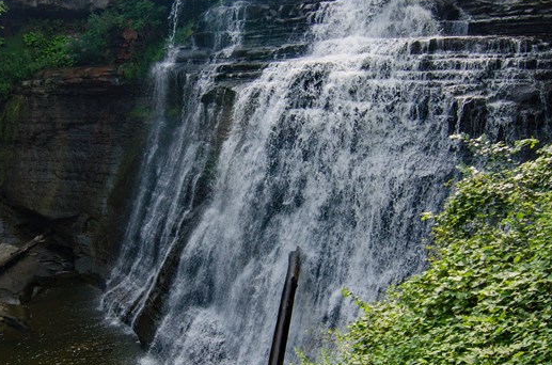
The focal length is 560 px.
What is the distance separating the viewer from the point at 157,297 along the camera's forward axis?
44.3ft

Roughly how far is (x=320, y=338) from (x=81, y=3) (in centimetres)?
1592

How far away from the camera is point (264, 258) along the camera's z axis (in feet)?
39.4

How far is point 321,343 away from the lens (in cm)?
1007

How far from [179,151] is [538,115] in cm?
923

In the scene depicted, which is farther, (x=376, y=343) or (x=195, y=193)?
(x=195, y=193)

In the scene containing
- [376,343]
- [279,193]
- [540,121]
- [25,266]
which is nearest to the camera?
[376,343]

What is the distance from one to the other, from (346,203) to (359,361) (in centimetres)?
558

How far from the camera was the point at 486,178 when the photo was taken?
7741 mm

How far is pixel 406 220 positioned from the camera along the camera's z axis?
10302 millimetres

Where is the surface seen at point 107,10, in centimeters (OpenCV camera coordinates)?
(-589, -595, 1953)

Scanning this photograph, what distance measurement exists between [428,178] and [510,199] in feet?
10.2

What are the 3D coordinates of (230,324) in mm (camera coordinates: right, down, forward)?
(-991, 3035, 11782)

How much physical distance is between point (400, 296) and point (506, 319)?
1448 mm

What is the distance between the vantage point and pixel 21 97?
1863 cm

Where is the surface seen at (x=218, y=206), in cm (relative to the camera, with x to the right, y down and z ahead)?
(-143, 60, 1368)

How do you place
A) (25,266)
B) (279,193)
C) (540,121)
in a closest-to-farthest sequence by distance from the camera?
(540,121)
(279,193)
(25,266)

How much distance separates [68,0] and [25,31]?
193 centimetres

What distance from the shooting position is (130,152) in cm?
1724

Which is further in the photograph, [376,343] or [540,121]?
[540,121]

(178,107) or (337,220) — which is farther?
(178,107)

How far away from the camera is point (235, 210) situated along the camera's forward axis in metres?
13.2

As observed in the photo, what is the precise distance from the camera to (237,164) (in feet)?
44.7
